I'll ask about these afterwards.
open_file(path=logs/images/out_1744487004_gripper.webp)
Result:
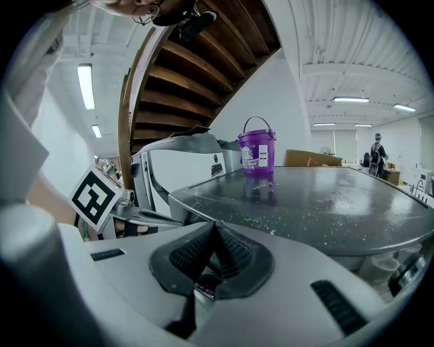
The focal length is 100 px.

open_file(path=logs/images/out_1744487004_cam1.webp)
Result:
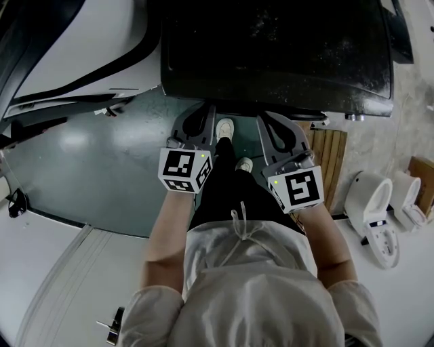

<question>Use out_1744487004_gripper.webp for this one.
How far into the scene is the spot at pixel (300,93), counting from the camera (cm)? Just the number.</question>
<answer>91.1</answer>
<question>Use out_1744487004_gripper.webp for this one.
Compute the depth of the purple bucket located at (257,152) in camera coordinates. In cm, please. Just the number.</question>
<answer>37.8</answer>
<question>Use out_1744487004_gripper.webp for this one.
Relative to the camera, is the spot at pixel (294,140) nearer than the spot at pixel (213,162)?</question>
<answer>No.</answer>
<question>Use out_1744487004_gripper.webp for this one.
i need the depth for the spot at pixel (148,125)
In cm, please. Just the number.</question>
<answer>116.2</answer>
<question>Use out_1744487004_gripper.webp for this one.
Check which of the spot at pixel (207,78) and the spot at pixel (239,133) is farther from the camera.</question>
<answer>spot at pixel (239,133)</answer>
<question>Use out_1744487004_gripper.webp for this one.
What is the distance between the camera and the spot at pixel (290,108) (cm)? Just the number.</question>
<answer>103.3</answer>
